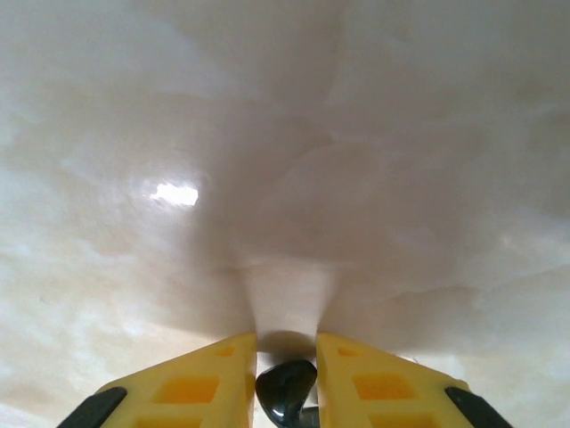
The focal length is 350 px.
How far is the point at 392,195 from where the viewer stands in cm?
6.7

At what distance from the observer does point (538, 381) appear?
0.094 metres

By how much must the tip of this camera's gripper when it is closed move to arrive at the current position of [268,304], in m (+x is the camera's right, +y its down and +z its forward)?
(-0.005, -0.014, -0.007)

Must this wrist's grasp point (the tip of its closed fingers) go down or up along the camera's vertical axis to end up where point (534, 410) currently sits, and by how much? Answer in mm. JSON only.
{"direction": "down", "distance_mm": 21}

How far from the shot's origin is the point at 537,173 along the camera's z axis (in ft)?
0.203

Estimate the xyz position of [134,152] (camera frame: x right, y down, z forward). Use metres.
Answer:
(-0.029, -0.012, 0.066)

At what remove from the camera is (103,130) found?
64 mm

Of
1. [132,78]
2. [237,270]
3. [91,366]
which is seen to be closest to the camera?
[132,78]

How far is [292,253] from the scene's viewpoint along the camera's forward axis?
0.077 meters

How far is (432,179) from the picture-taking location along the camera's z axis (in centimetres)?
6.4

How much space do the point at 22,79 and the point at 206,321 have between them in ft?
0.213

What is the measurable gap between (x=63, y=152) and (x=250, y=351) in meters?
0.058

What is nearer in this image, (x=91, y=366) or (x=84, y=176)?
(x=84, y=176)

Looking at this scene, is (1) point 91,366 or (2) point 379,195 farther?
(1) point 91,366

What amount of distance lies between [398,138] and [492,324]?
5.5 centimetres

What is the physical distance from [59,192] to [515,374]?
0.121 meters

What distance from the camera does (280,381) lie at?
92 millimetres

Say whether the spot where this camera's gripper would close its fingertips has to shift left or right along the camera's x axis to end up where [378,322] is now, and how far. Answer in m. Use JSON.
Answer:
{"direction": "right", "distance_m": 0.023}

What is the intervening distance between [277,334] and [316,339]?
1.1 centimetres

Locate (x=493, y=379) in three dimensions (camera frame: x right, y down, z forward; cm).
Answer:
(5.7, 4.4, 9.5)

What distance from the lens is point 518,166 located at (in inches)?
2.42

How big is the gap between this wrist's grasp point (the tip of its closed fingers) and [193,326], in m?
0.026

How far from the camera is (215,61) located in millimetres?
56

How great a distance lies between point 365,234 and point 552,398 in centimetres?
7.9

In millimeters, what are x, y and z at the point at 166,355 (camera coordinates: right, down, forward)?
(-35, 40, 102)

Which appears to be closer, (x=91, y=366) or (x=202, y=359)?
(x=202, y=359)

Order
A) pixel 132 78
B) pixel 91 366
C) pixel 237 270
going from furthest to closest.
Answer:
pixel 91 366, pixel 237 270, pixel 132 78
